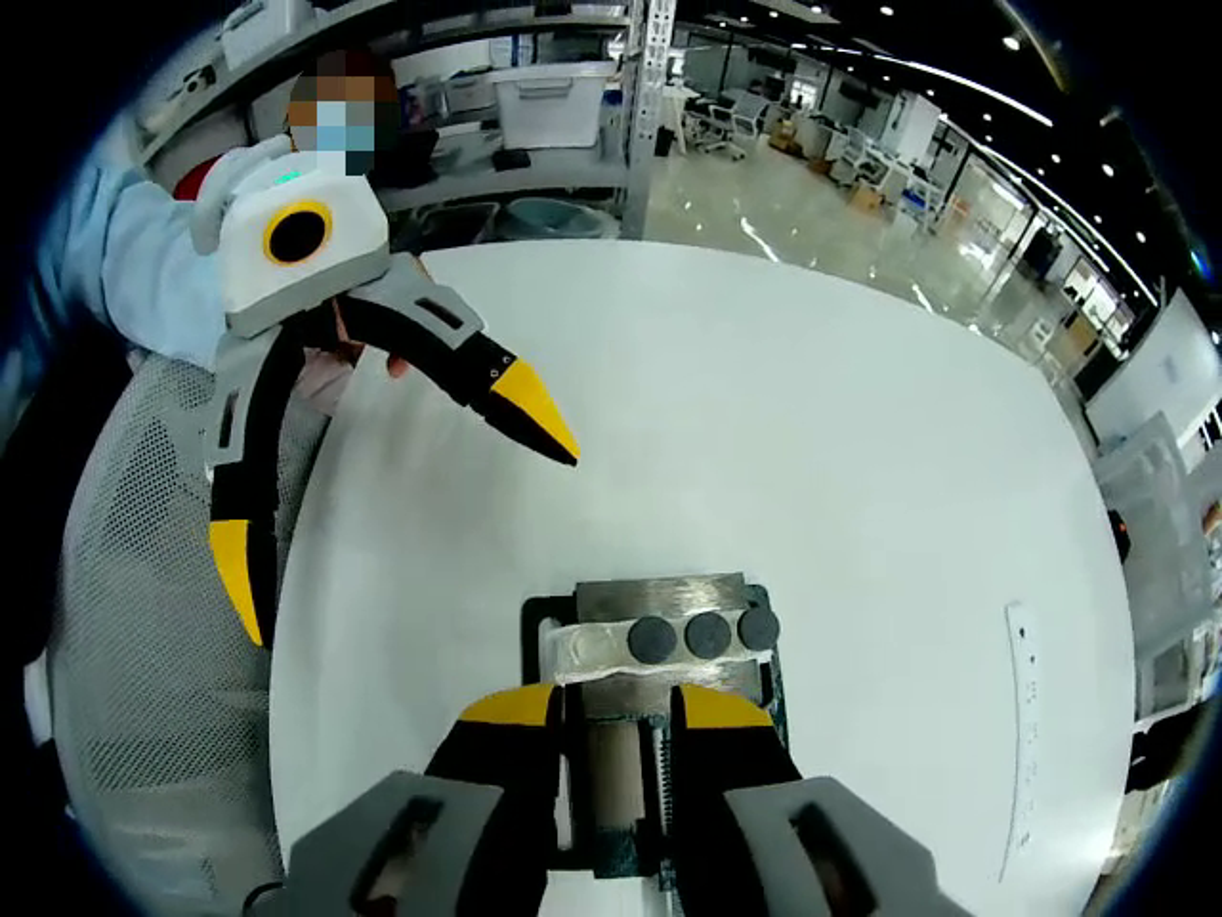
Q: 1.4 inches of clearance, enough for the small grey rubber stopper near [652, 639]?
A: Yes
